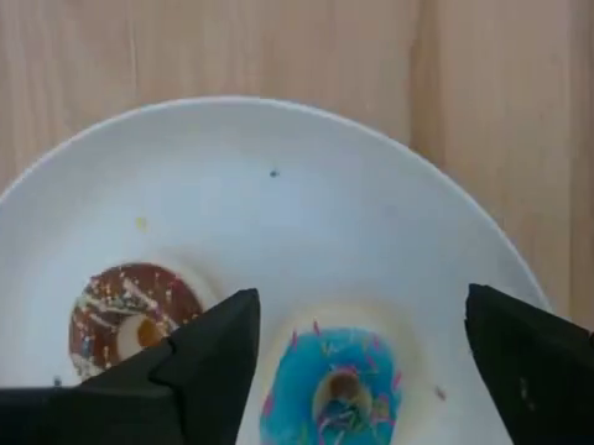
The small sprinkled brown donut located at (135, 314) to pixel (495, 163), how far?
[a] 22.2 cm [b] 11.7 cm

b

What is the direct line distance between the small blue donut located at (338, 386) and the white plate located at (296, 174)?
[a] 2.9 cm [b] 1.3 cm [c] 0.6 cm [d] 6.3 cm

d

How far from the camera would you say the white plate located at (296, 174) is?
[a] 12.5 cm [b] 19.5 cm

a

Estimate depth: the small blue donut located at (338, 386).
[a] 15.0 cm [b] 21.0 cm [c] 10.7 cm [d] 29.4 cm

c

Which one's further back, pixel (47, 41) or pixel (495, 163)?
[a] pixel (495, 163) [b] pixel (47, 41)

b

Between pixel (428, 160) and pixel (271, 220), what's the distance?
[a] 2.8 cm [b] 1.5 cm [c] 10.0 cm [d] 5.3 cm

d

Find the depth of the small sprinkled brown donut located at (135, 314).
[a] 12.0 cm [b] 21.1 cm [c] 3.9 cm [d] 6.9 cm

a

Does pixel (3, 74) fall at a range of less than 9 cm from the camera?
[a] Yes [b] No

b

